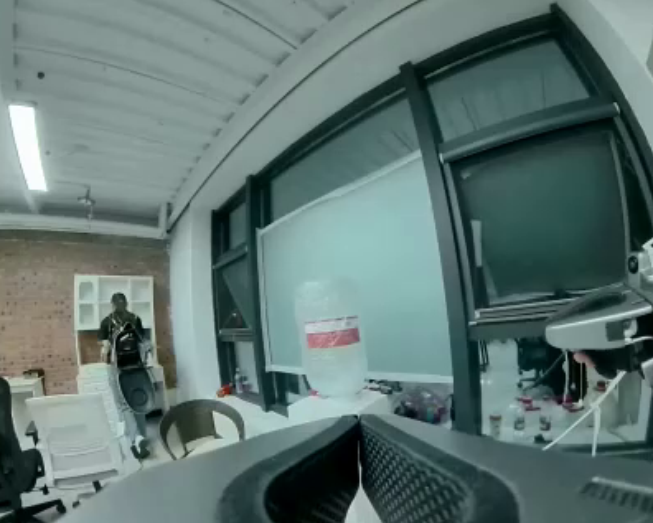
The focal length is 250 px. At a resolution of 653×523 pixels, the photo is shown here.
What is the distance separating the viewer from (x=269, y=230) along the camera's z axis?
2.215m

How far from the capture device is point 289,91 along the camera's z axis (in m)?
1.575

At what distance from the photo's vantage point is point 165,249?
11.306ft

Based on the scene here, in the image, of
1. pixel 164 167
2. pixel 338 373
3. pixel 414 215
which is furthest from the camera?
pixel 164 167

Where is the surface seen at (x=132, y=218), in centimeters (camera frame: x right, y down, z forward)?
(-274.5, -67.8, 311.9)

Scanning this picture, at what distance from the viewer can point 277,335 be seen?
2025 mm

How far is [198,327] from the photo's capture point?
8.412 ft

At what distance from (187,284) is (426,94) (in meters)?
2.888

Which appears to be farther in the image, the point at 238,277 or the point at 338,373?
the point at 238,277

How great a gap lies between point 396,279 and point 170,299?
3351 millimetres

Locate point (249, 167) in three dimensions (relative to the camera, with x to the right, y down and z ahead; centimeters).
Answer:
(-72.7, -89.9, 230.5)

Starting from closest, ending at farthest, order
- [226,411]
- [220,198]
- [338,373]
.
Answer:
[338,373], [226,411], [220,198]

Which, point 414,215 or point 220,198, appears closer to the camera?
point 414,215

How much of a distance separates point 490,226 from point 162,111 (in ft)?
7.799

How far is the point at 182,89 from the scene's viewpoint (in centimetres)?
154.1

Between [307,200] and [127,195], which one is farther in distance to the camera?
[127,195]

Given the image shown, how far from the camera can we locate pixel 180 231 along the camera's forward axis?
10.134 ft

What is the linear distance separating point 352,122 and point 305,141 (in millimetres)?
407

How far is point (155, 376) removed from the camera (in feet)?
8.190

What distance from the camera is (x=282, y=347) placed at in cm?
196.7

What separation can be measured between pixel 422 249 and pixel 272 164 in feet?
5.276

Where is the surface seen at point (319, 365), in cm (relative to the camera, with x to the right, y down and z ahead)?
(-3.0, 36.4, 82.3)

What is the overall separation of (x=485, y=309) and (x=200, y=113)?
2.366m
